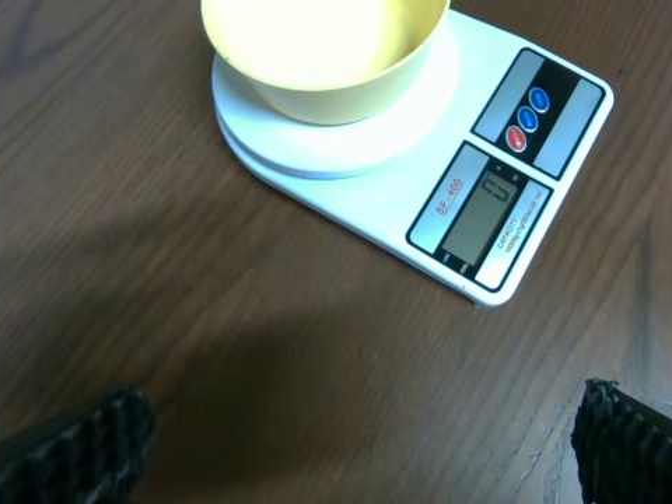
How far is the spot at pixel 105,241 from me, looking through this camera, in cm?
28.5 centimeters
Of the spot at pixel 216,354 and the spot at pixel 123,452, which has the smaller depth?
The spot at pixel 123,452
How much more depth does the spot at pixel 413,352 have than the spot at pixel 636,480, in cm?
15.8 centimeters
Looking at this photo, what's the depth of the spot at pixel 339,60, in cm?
25.0 centimeters
